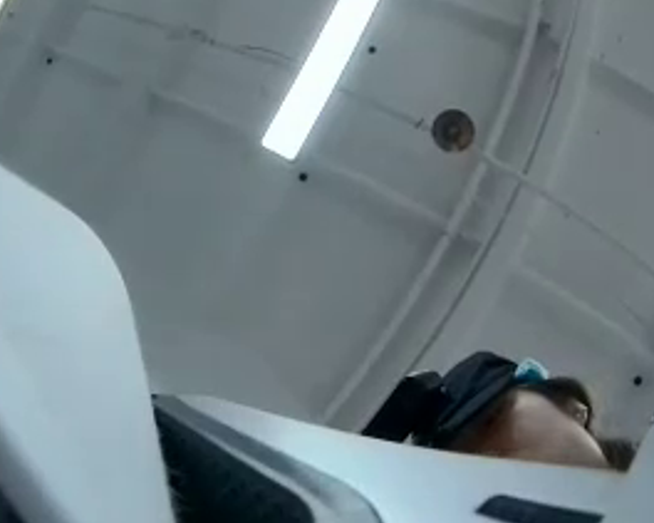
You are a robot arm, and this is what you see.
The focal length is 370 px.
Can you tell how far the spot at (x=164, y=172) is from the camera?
Around 263.5 centimeters.
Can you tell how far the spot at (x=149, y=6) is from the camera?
Around 262.3 centimeters.
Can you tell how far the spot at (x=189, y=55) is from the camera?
Around 260.7 centimeters.
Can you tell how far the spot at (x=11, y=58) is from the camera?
Around 258.0 centimeters.
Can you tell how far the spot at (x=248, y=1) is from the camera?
Around 258.2 centimeters.
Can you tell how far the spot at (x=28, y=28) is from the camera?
Around 250.7 centimeters.
